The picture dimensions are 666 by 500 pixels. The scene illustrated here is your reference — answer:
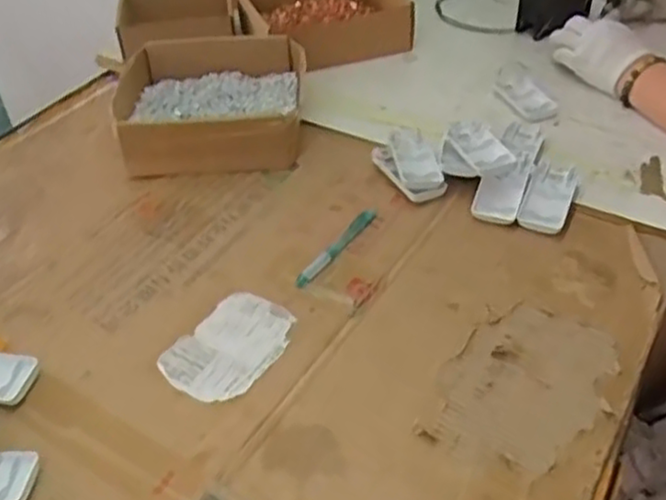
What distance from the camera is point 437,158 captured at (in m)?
0.751

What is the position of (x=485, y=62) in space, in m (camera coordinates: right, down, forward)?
(0.199, -0.244, 0.937)

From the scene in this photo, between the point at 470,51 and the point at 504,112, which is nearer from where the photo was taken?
the point at 504,112

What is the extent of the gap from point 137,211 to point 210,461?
1.048ft

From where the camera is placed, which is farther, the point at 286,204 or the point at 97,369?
the point at 286,204

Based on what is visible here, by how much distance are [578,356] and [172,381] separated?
0.336 metres

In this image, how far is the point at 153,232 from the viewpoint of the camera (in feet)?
2.372

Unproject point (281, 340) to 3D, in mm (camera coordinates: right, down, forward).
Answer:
(-44, 77, 609)

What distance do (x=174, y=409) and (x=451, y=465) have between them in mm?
218

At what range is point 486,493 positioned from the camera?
50.5cm

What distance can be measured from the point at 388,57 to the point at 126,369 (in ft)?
1.825

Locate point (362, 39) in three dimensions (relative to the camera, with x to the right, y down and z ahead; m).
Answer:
(0.040, -0.284, 0.969)

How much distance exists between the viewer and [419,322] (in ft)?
2.061

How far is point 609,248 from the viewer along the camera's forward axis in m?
0.681

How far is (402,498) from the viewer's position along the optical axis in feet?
1.645

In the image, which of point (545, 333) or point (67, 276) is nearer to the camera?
point (545, 333)

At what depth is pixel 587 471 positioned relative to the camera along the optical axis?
522 mm

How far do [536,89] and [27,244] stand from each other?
0.595 meters

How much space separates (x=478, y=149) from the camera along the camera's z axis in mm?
740

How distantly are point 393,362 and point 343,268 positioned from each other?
11.8cm

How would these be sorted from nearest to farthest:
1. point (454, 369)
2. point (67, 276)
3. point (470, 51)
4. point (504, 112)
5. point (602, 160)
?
point (454, 369) → point (67, 276) → point (602, 160) → point (504, 112) → point (470, 51)

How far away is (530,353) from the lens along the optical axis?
601 mm

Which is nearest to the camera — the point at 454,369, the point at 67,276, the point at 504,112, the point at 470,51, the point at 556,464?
the point at 556,464
